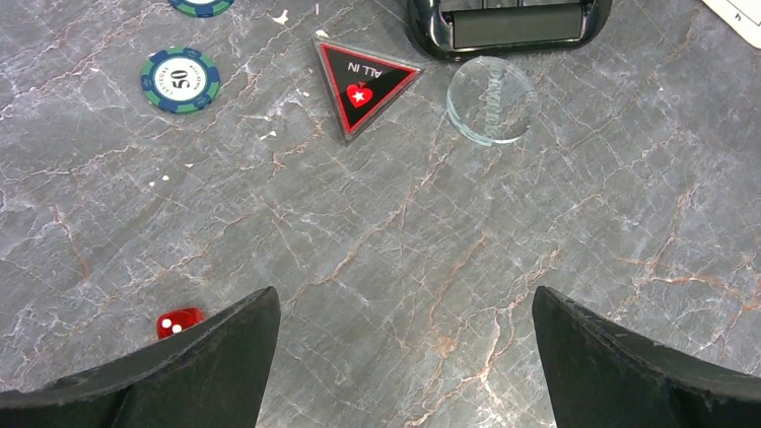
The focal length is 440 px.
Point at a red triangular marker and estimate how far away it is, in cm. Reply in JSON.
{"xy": [367, 78], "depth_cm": 25.7}
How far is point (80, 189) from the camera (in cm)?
22.1
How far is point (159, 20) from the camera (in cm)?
24.8
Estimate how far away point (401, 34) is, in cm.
27.6
